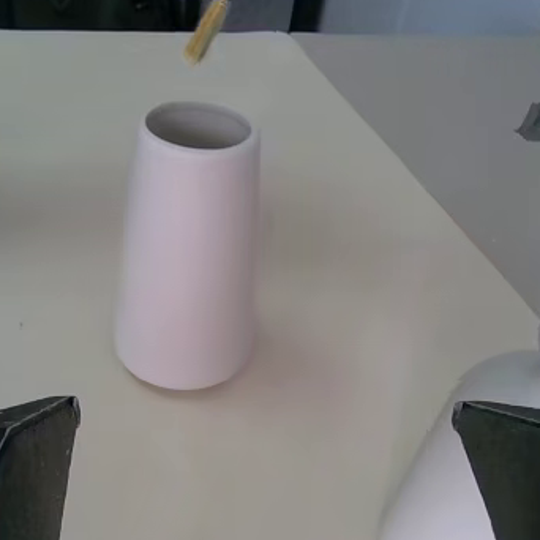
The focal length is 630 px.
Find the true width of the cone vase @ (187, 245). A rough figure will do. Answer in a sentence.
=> I'd put it at 63 millimeters.
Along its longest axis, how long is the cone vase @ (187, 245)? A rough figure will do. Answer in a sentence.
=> I make the cone vase @ (187, 245) about 144 millimeters.
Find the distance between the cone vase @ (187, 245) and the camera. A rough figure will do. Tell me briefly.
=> Close to 284 millimeters.
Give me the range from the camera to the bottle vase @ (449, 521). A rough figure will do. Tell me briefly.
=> Looks like 237 millimeters.
